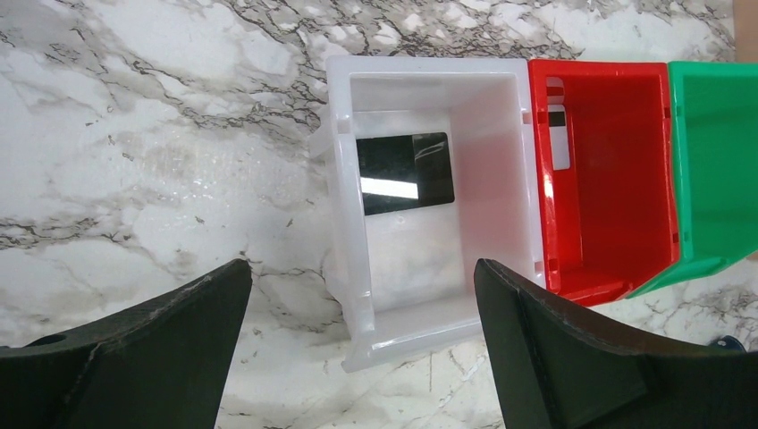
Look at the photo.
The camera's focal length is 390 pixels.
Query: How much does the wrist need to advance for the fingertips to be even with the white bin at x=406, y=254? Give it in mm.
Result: 83 millimeters.
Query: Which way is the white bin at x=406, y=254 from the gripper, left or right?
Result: Right.
